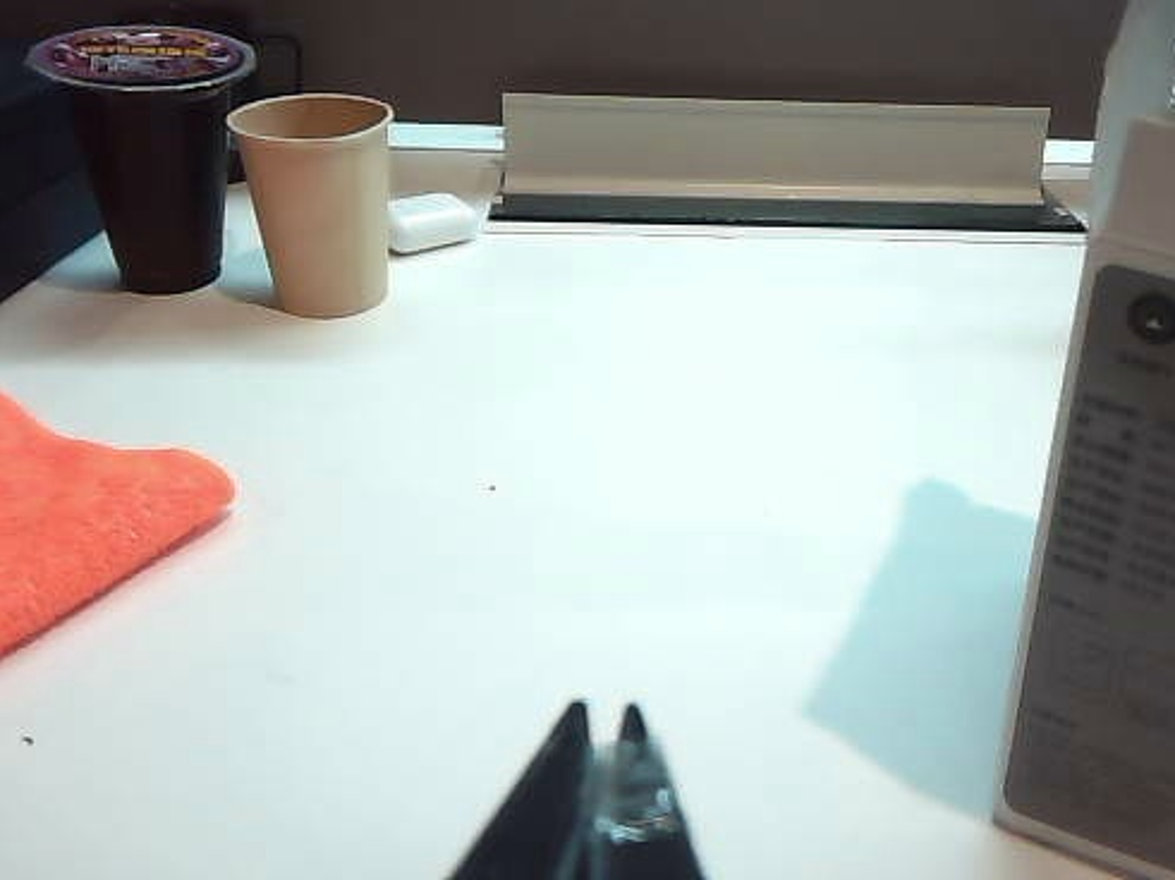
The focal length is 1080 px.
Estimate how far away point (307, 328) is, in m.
0.520
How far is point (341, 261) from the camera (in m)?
0.521
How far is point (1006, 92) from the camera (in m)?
0.761
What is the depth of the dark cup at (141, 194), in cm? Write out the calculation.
Actual span ≈ 13.0 cm
Opposite edges: (141, 27), (141, 292)
Span in pixels = 292 - 27 = 265 px
Depth = focal length * actual span / span in pixels = 1080 * 13.0 / 265 = 53.0 cm
